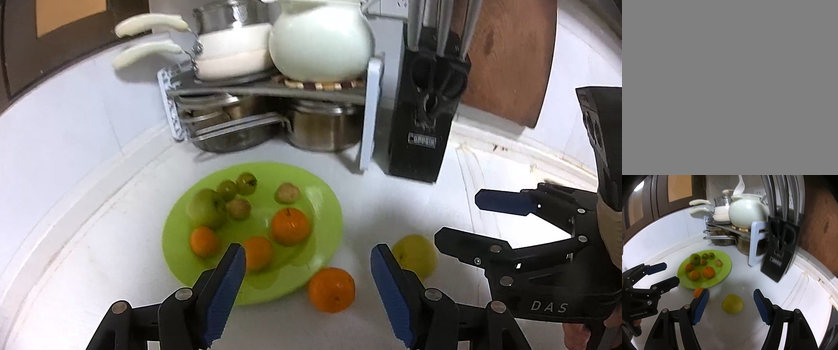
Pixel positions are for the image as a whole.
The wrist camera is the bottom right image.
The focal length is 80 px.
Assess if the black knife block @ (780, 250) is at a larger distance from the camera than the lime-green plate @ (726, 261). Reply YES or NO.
NO

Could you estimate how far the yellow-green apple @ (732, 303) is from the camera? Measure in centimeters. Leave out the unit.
17.0

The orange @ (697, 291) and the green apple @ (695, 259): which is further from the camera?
green apple

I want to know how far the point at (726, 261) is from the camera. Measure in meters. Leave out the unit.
0.323

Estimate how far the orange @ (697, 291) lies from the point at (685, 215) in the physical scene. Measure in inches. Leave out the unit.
18.6

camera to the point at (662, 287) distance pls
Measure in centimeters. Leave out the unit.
8.7

